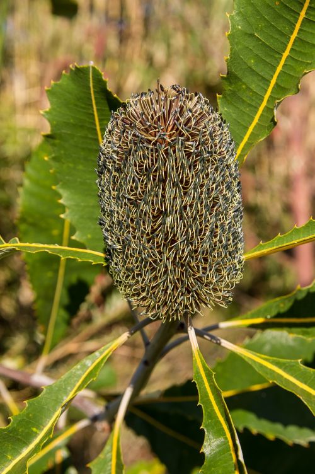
Planning a pinch grasp on the serrated green leaf at column 50, row 232: how wide is it (centimetres)? Leave out the unit. -> 5.9
Looking at the banksia flower cone at column 171, row 202, how wide is it (centimetres)? Leave out the unit. -> 7.3
Please estimate the real-world length of the banksia flower cone at column 171, row 202, taking its longest visible dimension. Use centimetres. Leave out the unit. -> 12.3
Which one is more in the foreground, the serrated green leaf at column 50, row 232 or the banksia flower cone at column 171, row 202? -> banksia flower cone
